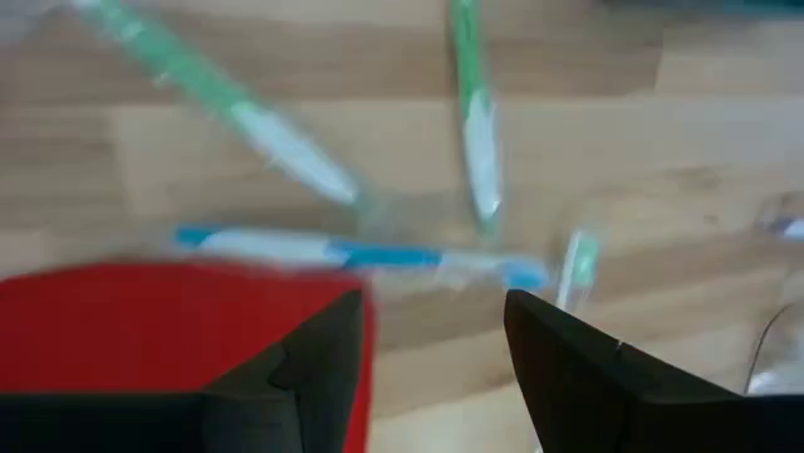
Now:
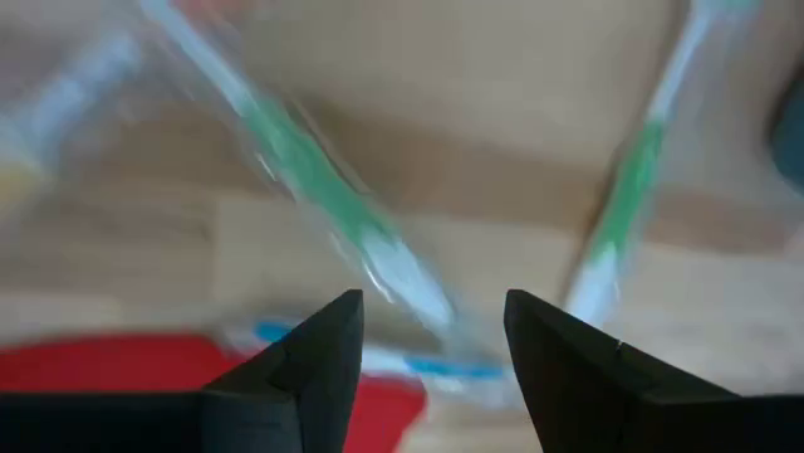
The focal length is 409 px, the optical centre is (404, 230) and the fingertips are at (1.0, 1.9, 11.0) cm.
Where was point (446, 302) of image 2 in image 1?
[353, 184]
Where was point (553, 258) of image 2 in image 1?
[437, 126]
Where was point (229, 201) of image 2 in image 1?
[122, 114]
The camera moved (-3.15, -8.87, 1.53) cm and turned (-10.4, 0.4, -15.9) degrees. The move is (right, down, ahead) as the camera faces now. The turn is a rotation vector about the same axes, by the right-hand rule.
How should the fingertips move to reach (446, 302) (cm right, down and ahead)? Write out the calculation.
In image 1: (353, 184)
Lens distortion: small
With the camera's turn undone = (353, 184) rotated by (10.4, -0.4, 15.9) degrees = (374, 94)
Shift in y = 94 − 302 = -208 px
Pixels from centre = 94 − 230 = -136 px
Depth = (focal length × move down − pixels from centre × move ahead) ÷ shift = (409 × (-8.87) − (-136) × 1.53) ÷ (-208) = (-3627.83 − (-208.08)) ÷ (-208) = -3419.75 ÷ (-208) = 16.4 cm
Right of the camera = (x − centre x) × depth ÷ focal length = (446 − 404) × 16.4 ÷ 409 = 1.7 cm
Down from the camera = (y − centre y) × depth ÷ focal length = (302 − 230) × 16.4 ÷ 409 = 2.9 cm
Offset = (right, down, depth) − fingertips = (1.7, 2.9, 16.4) − (1.0, 1.9, 11.0) = (0.7, 1.0, 5.4) cm
Between the fingers? no
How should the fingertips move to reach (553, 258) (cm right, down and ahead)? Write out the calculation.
In image 1: (437, 126)
Lens distortion: small
With the camera's turn undone = (437, 126) rotated by (10.4, -0.4, 15.9) degrees = (476, 57)
Shift in y = 57 − 258 = -201 px
Pixels from centre = 57 − 230 = -173 px
Depth = (focal length × move down − pixels from centre × move ahead) ÷ shift = (409 × (-8.87) − (-173) × 1.53) ÷ (-201) = (-3627.83 − (-264.69)) ÷ (-201) = -3363.14 ÷ (-201) = 16.7 cm
Right of the camera = (x − centre x) × depth ÷ focal length = (553 − 404) × 16.7 ÷ 409 = 6.1 cm
Down from the camera = (y − centre y) × depth ÷ focal length = (258 − 230) × 16.7 ÷ 409 = 1.1 cm
Offset = (right, down, depth) − fingertips = (6.1, 1.1, 16.7) − (1.0, 1.9, 11.0) = (5.1, -0.8, 5.7) cm
Between the fingers? no
